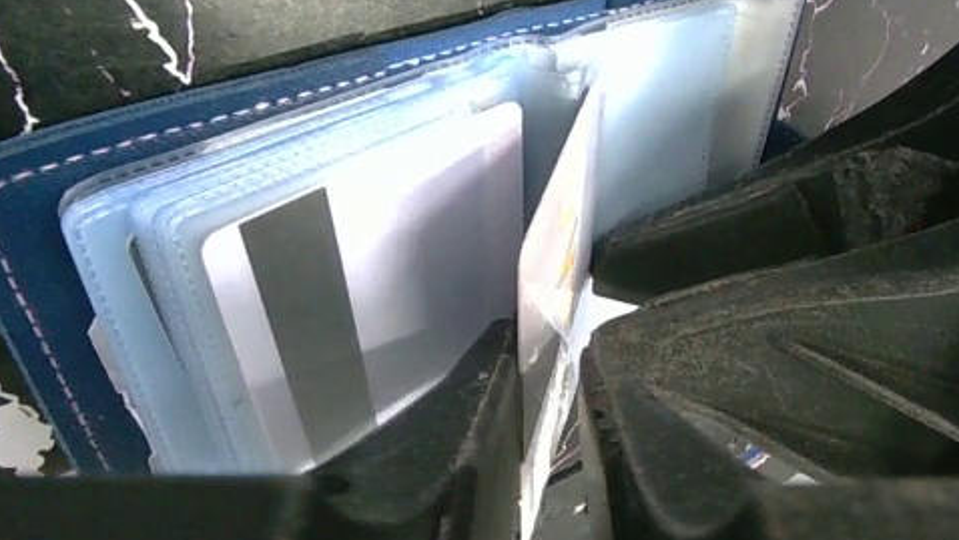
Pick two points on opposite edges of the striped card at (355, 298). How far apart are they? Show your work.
Real size ≈ 5.2 cm
Edge pixels: (239, 362), (520, 210)
Size in the image = √((520 − 239)² + (362 − 210)²) = 319 px
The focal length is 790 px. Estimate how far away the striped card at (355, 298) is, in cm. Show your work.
Distance from the camera = focal length × real size ÷ size in the image = 790 × 5.2 ÷ 319 = 12.9 cm
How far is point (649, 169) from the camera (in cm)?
16.9
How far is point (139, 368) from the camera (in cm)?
11.0
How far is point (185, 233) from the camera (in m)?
0.10
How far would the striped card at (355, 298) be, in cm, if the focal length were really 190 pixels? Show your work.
Distance from the camera = focal length × real size ÷ size in the image = 190 × 5.2 ÷ 319 = 3.1 cm
